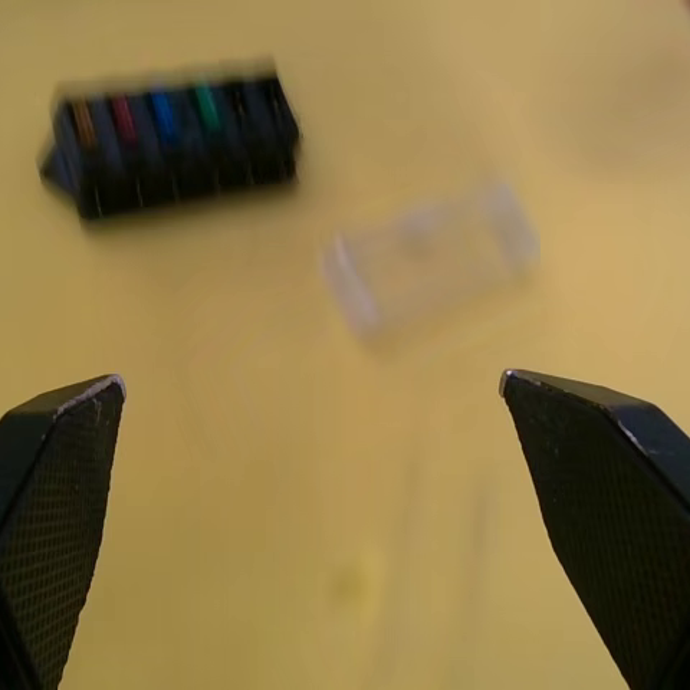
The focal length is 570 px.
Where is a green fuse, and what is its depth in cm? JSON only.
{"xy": [204, 99], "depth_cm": 21.3}
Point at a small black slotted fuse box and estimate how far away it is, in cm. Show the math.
Position in the image: (189, 140)
Edges: (41, 163), (296, 127)
Size in the image = √((296 - 41)² + (163 - 127)²) = 258 px
Physical size ≈ 9.8 cm
Distance = focal length × physical size / size in the image = 570 × 9.8 / 258 = 21.7 cm
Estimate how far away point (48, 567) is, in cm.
6.7
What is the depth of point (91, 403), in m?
0.09
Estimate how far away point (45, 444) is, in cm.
6.8
